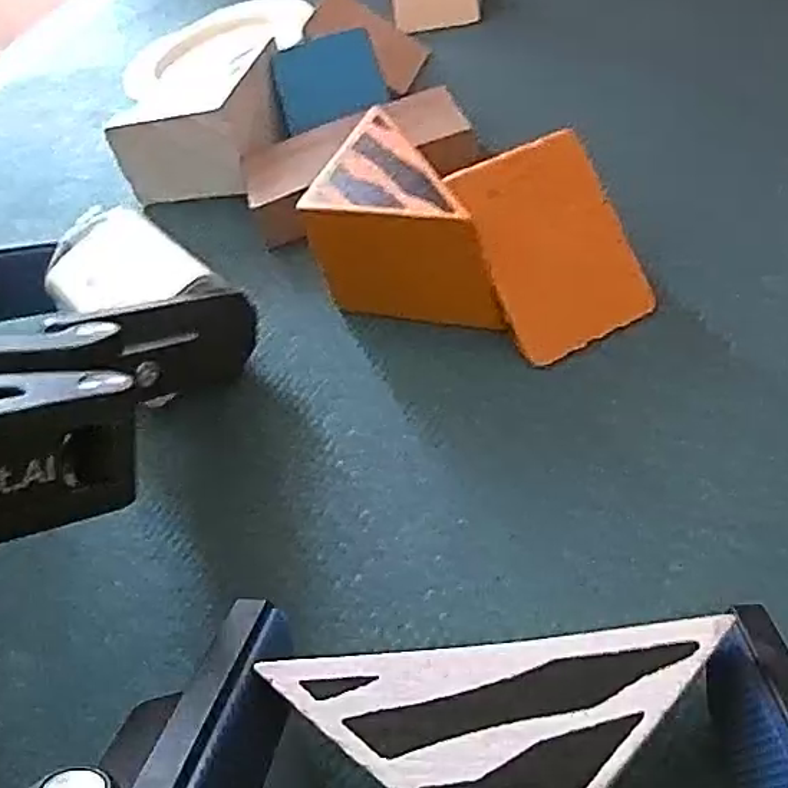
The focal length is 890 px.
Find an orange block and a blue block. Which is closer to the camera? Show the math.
Orange block: pixel (560, 260), depth ≈ 17.7 cm
Blue block: pixel (329, 78), depth ≈ 24.1 cm
Compare the depths: 17.7 < 24.1
Closer to the camera: orange block
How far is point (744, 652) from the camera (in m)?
0.102
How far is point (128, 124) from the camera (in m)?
0.227
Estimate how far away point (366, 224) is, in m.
0.176
